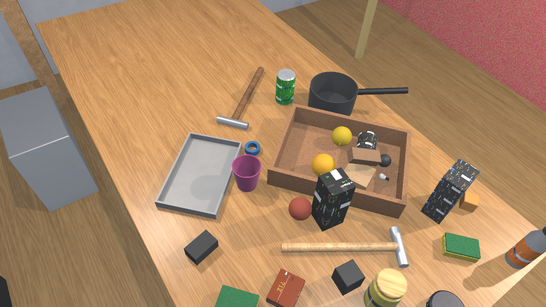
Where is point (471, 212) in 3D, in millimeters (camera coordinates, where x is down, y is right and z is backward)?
(175, 591, -1119)

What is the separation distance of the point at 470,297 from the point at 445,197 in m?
0.258

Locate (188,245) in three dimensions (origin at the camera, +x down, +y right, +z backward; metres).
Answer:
(0.239, -0.219, -0.976)

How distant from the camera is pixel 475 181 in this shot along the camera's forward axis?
1.197 metres

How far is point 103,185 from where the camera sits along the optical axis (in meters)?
2.225

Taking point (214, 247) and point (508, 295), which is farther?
point (508, 295)

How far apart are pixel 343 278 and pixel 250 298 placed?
0.754 feet

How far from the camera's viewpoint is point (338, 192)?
0.930 meters

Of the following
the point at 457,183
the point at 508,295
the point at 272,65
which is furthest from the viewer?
the point at 508,295

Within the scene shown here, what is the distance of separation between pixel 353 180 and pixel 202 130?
0.535m

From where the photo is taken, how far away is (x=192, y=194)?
1117mm

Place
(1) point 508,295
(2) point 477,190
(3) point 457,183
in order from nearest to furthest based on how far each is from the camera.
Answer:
(3) point 457,183, (2) point 477,190, (1) point 508,295

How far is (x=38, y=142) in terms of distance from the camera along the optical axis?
5.892 ft

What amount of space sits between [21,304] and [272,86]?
1562mm

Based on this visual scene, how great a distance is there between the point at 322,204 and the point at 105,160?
2.279 feet

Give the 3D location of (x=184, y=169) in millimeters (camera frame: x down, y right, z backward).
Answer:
(50, -274, -1173)

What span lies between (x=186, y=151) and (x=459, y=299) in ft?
2.862

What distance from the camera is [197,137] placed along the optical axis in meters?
1.252

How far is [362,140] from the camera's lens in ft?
3.969

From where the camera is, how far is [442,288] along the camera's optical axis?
38.11 inches

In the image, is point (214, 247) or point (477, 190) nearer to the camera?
point (214, 247)

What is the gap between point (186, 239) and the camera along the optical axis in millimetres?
1025

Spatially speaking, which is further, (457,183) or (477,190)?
(477,190)
